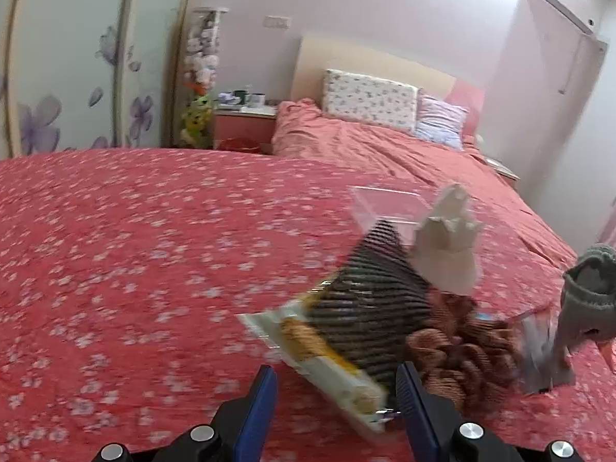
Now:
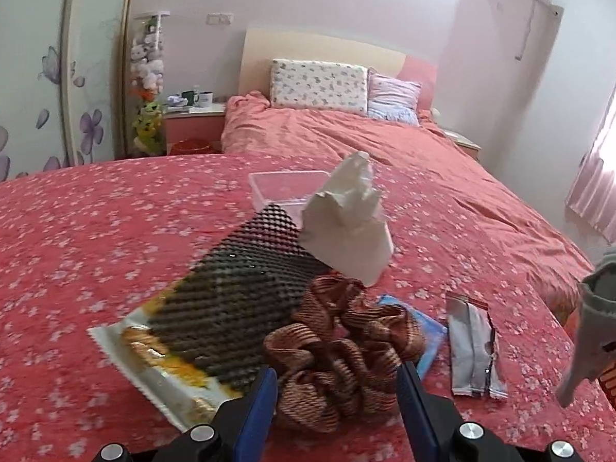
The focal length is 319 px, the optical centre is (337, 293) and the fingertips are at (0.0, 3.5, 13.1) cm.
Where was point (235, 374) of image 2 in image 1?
[378, 368]
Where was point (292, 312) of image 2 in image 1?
[419, 319]
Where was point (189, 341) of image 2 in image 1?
[337, 336]
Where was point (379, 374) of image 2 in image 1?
[500, 374]
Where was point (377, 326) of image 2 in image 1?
[493, 336]
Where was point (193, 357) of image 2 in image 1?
[342, 350]
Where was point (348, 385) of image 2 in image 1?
[477, 382]
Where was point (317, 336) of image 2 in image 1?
[448, 340]
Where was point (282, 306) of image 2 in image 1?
[406, 313]
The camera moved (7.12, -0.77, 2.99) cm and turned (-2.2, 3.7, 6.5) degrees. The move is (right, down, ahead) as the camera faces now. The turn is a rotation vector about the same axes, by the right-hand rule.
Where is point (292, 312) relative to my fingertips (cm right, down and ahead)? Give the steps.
Same point in image 1: (419, 319)
Lens distortion: small
With the camera's turn undone = (419, 319) rotated by (2.2, -3.7, -6.5) degrees = (399, 298)
Disparity in x = 399 − 292 = 107 px
Pixels from centre = 399 − 337 = 62 px
Depth = (focal length × move right − pixels from centre × move ahead) / disparity = (319 × 7.12 − 62 × 2.99) / 107 = (2271.28 − 185.38) / 107 = 2085.9 / 107 = 19.5 cm
Right of the camera = (x − centre x) × depth / focal length = (292 − 337) × 19.5 / 319 = -2.8 cm
Down from the camera = (y − centre y) × depth / focal length = (312 − 293) × 19.5 / 319 = 1.2 cm
Offset = (right, down, depth) − fingertips = (-2.8, 1.2, 19.5) − (0.0, 3.5, 13.1) = (-2.8, -2.3, 6.4) cm
Is that point where the fingertips would close? no
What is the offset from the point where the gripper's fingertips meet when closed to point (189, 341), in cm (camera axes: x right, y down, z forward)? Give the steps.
Same point in image 1: (337, 336)
Lens distortion: too large to triangulate
Depth by eye ≈ 15.7 cm
Right of the camera ≈ -7.9 cm
Down from the camera ≈ 2.6 cm
Offset = (right, down, depth) − fingertips = (-7.9, 2.6, 15.7) − (0.0, 3.5, 13.1) = (-7.9, -0.9, 2.6) cm
Is that point where the fingertips would close? no
